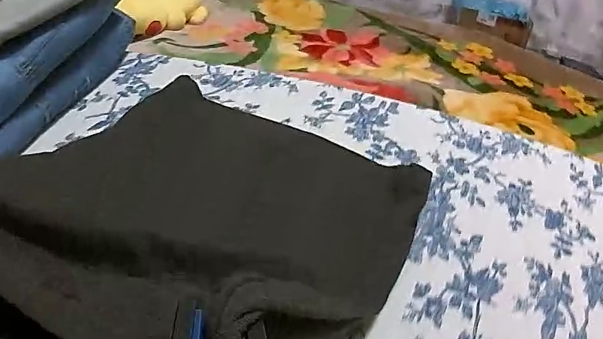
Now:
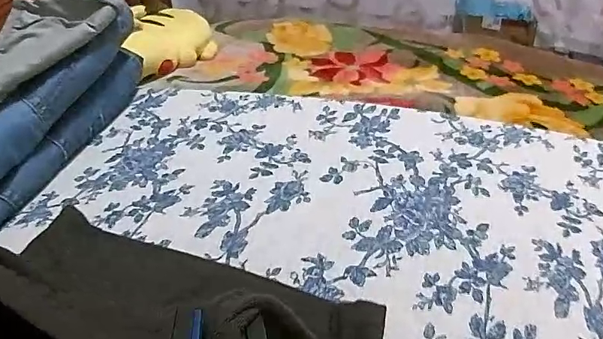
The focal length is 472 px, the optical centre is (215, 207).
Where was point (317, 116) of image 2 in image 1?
[313, 101]
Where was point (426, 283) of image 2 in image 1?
[416, 293]
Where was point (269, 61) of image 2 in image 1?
[259, 31]
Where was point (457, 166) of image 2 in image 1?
[454, 172]
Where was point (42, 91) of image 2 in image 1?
[28, 50]
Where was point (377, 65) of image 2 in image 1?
[368, 47]
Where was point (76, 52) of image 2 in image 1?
[68, 11]
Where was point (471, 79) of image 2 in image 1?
[462, 73]
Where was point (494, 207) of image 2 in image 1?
[489, 219]
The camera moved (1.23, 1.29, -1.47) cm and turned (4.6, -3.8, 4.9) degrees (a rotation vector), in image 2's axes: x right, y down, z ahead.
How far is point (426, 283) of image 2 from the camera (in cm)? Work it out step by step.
Match in image 1: (416, 293)
Lens distortion: too large to triangulate
Estimated depth ~ 23.4 cm
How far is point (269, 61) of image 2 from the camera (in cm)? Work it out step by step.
Match in image 1: (259, 31)
Lens distortion: too large to triangulate
Estimated depth ~ 120.7 cm
